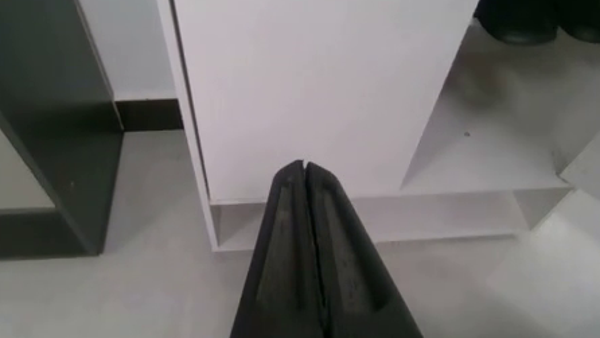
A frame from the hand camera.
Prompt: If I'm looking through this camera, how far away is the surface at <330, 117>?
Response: Looks like 37.8 cm.

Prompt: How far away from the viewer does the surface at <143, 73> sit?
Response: 59.1 cm from the camera.

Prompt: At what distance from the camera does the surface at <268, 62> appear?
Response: That's 32.4 cm.

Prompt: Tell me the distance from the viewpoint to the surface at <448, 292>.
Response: 53.5 cm.

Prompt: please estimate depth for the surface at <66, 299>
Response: That's 49.5 cm.

